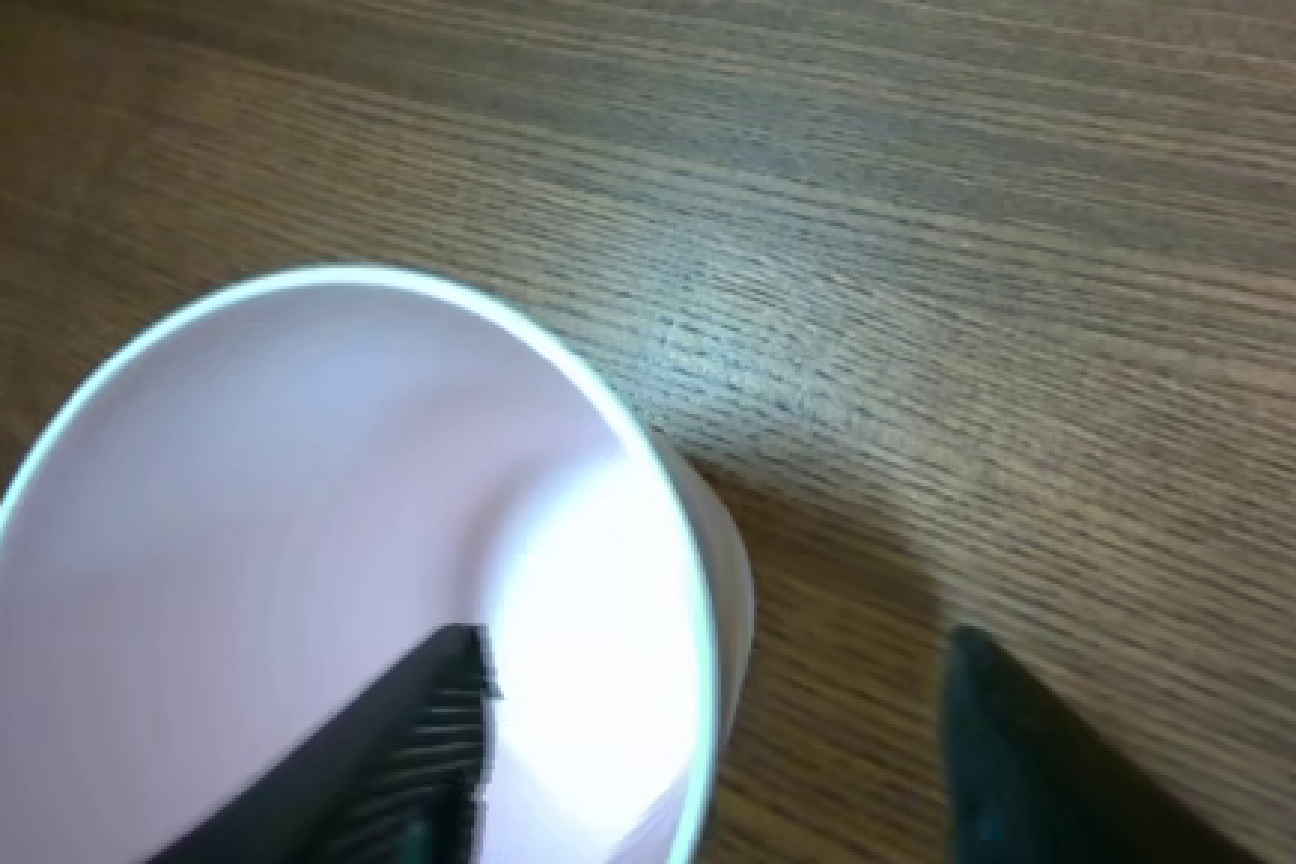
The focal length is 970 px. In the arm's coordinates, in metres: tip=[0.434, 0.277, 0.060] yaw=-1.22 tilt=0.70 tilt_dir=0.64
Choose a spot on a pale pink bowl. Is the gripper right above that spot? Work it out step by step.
Pale pink bowl: at (192, 615)
Where the gripper would land: (806, 619)
Offset right in the picture ≈ -0.066 m
Offset up in the picture ≈ 0.003 m
Picture right, in the arm's axes = (cos(yaw), sin(yaw)) = (cos(-1.22), sin(-1.22)) = (0.344, -0.939)
Picture up, in the arm's axes = (-sin(yaw), cos(yaw)) = (0.939, 0.344)
Move = offset right × picture right + offset up × picture up = -0.066 × (0.344, -0.939) + 0.003 × (0.939, 0.344) = (-0.020, 0.063) m
Target = tip + move = (0.434, 0.277) + (-0.020, 0.063) = (0.414, 0.340) m
Distance to move = √((-0.020)² + 0.063²) = 0.066 m
Lined up (within 0.02 m)? 0.066 ≥ 0.02, so no
